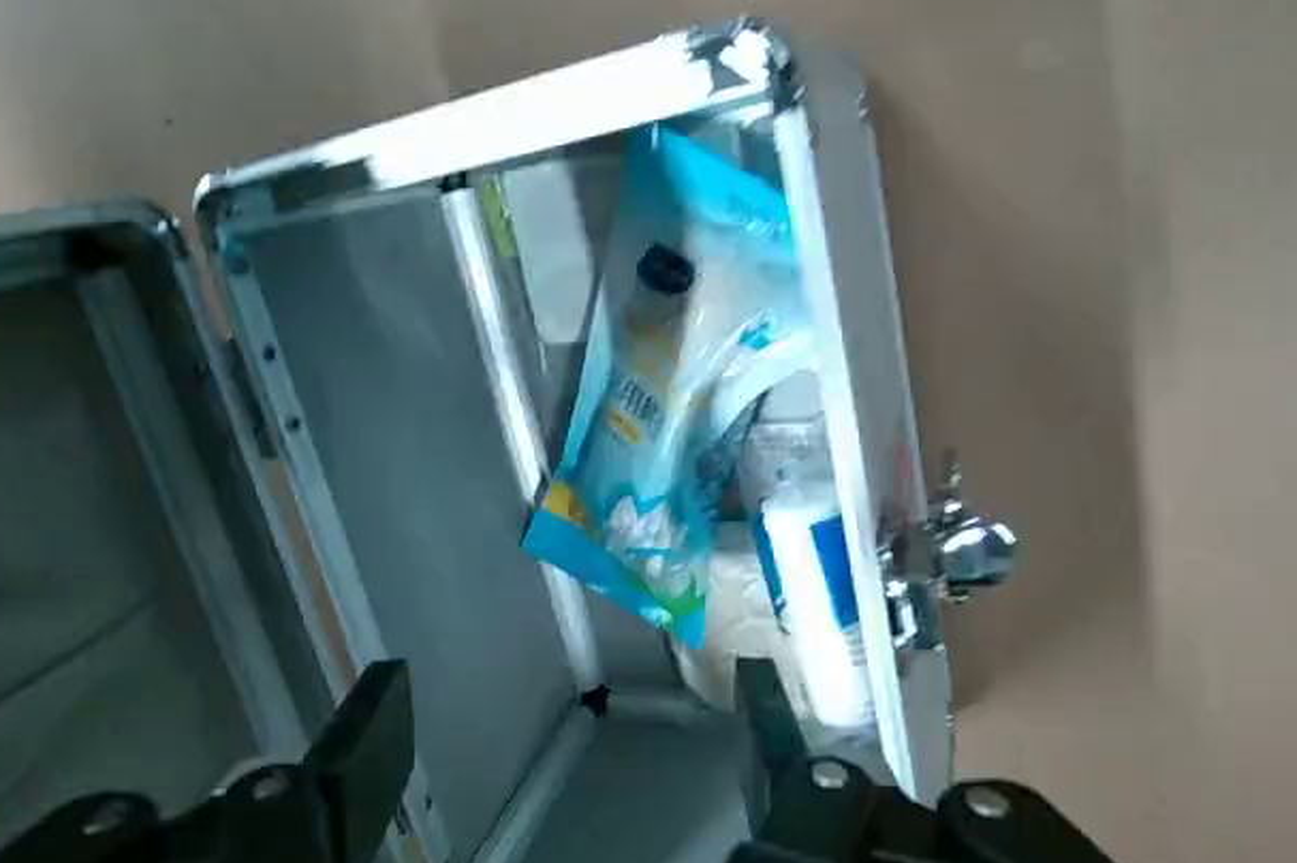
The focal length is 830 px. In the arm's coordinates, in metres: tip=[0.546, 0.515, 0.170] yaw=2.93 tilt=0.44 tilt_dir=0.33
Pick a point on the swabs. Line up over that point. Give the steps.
Swabs: at (674, 447)
Going straight down, the gripper lands at: (766, 413)
Error right in the picture: about -0.028 m
Error up in the picture: about -0.010 m
Picture right, in the arm's axes = (cos(yaw), sin(yaw)) = (cos(2.93), sin(2.93)) = (-0.978, 0.210)
Picture up, in the arm's axes = (-sin(yaw), cos(yaw)) = (-0.210, -0.978)
Move = error right * picture right + error up * picture up = -0.028 * (-0.978, 0.210) + (-0.010) * (-0.210, -0.978) = (0.029, 0.004) m
New position = tip + move = (0.546, 0.515) + (0.029, 0.004) = (0.575, 0.519) m
Length of the move = sqrt(0.029^2 + 0.004^2) = 0.029 m
Lined up before the move (within 0.02 m)? 0.029 >= 0.02, so no
